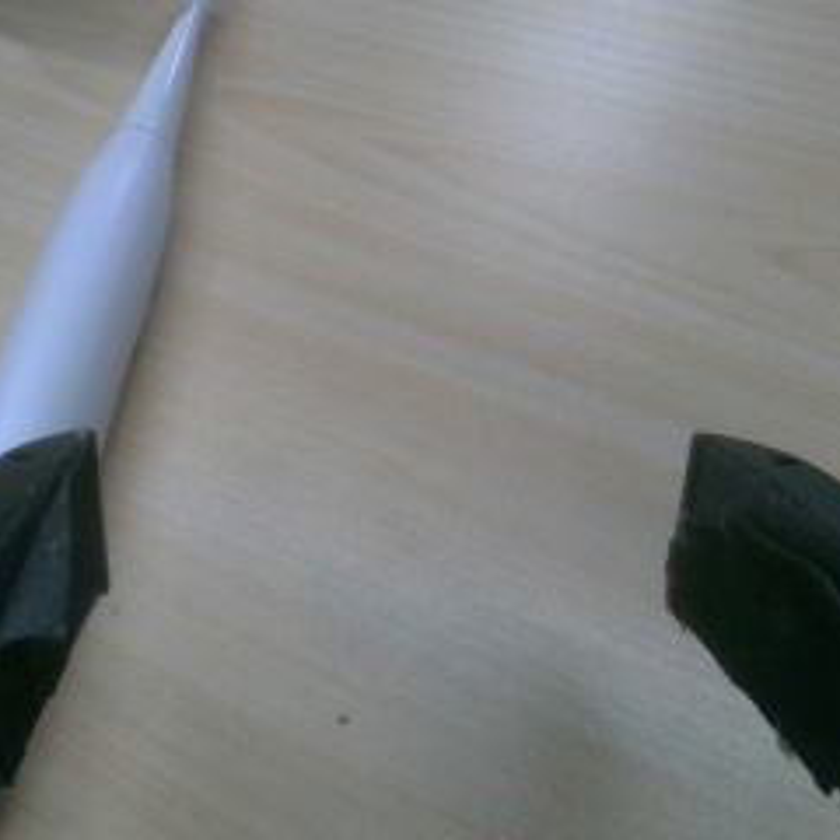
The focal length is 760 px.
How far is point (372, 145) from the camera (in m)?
0.20
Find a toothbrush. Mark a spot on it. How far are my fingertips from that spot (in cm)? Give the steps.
Where the fingertips would meet: at (377, 463), depth ~ 11.2 cm
Toothbrush: at (75, 306), depth ~ 15.3 cm
Forward = object depth - fingertip depth = 15.3 - 11.2 = 4.1 cm
Right of the fingertips ~ -5.7 cm
Down from the fingertips ~ -2.9 cm
Straight-line distance = sqrt(forward**2 + right**2 + down**2) = sqrt(4.1**2 + (-5.7)**2 + (-2.9)**2) = 7.6 cm
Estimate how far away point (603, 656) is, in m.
0.13
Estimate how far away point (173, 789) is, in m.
0.12
